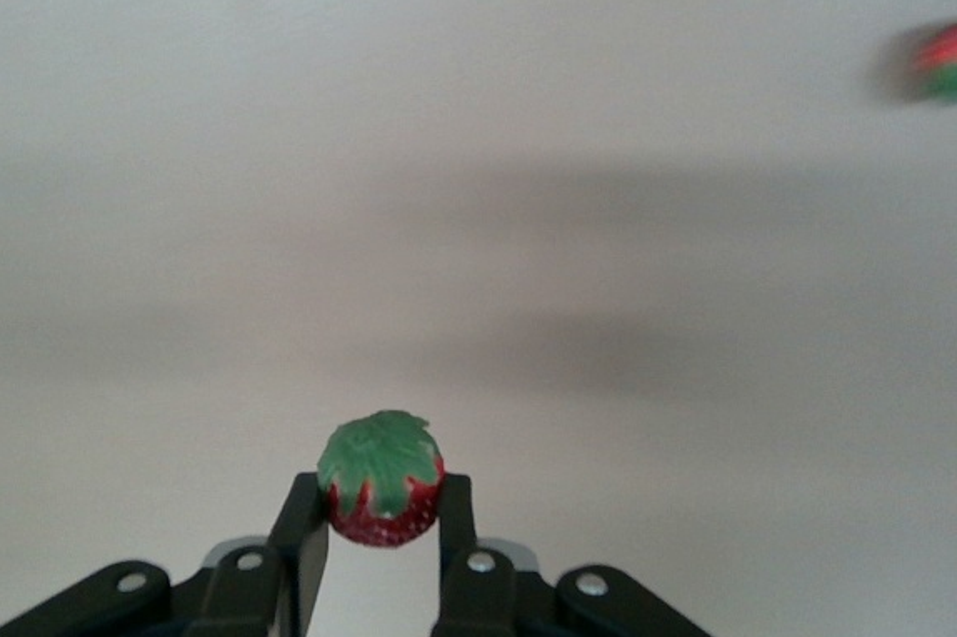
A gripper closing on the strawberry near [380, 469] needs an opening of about 2.9 centimetres.
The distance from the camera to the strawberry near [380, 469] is 14.5 centimetres.
